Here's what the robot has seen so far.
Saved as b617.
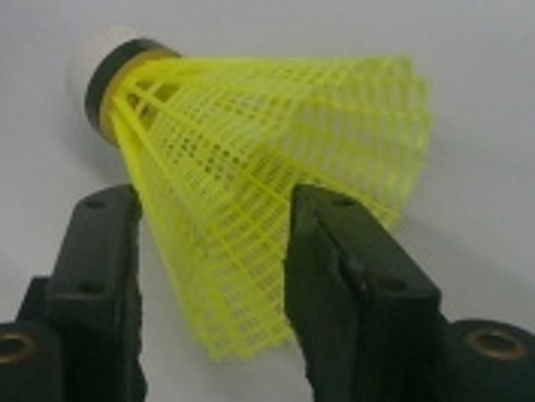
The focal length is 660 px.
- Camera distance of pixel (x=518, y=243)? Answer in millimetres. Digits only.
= 156
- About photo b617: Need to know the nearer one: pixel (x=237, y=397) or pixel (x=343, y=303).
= pixel (x=343, y=303)
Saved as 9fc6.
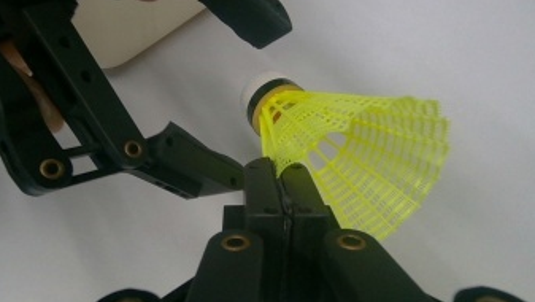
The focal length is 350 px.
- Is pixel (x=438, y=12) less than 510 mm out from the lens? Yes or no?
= yes
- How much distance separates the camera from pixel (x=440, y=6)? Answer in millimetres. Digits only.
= 224
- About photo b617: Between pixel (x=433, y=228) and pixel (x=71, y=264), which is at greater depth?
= pixel (x=433, y=228)
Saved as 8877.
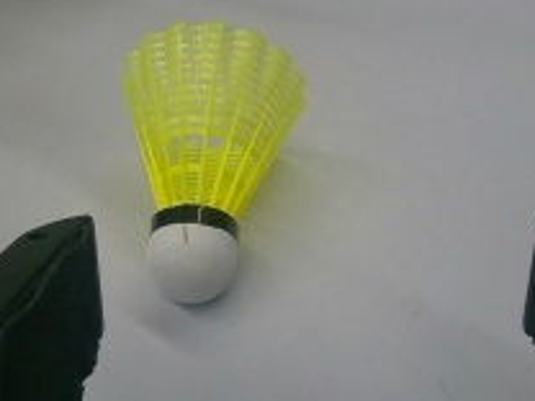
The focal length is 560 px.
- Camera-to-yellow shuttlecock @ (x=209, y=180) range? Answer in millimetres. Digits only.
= 166
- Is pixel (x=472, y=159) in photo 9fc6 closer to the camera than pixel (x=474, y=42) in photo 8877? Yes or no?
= yes
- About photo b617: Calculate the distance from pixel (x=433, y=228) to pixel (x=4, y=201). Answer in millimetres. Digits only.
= 106
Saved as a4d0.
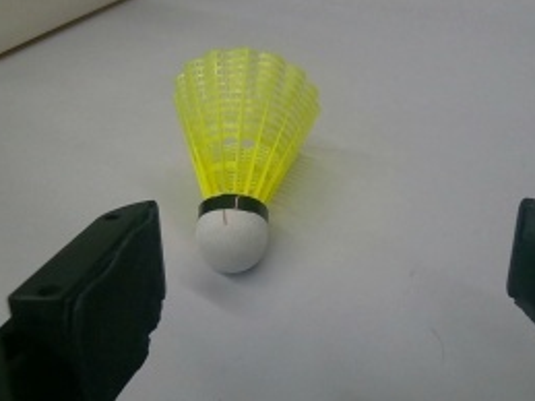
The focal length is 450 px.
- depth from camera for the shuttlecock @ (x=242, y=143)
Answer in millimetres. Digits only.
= 173
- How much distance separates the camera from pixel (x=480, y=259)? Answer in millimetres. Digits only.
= 161
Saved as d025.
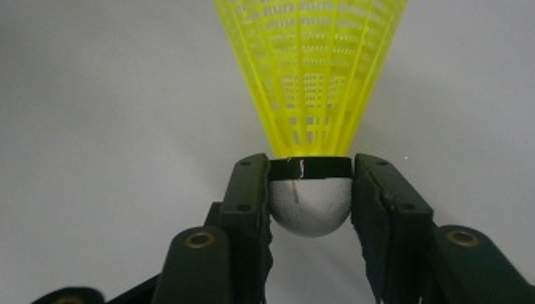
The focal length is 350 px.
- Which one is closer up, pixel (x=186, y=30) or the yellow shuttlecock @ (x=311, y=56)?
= yellow shuttlecock @ (x=311, y=56)
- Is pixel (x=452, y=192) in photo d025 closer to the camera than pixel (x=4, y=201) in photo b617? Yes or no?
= yes
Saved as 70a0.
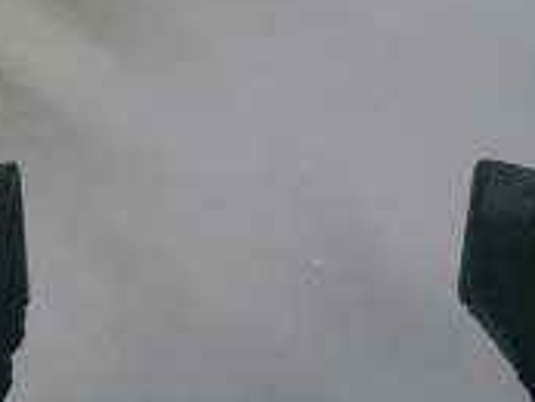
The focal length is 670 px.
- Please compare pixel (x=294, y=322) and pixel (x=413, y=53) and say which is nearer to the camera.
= pixel (x=294, y=322)
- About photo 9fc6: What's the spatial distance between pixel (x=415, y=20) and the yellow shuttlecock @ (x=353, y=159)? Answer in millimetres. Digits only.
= 120
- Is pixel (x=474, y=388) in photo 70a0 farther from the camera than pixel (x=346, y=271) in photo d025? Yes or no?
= yes
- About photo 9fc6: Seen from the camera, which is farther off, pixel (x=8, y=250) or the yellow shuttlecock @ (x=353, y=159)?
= pixel (x=8, y=250)
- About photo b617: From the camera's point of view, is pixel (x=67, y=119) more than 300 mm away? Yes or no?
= no
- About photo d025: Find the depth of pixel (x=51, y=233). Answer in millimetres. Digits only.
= 161
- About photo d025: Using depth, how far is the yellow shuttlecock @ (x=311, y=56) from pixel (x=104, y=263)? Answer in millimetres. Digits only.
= 130
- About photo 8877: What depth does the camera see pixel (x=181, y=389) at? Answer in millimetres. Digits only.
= 149
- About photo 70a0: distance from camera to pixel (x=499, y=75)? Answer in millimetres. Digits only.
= 227
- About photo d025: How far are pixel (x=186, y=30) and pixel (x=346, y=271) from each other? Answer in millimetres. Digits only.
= 148
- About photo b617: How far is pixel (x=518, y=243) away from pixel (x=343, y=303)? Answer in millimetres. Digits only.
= 88
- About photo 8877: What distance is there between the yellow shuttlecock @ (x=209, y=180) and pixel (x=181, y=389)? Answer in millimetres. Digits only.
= 59
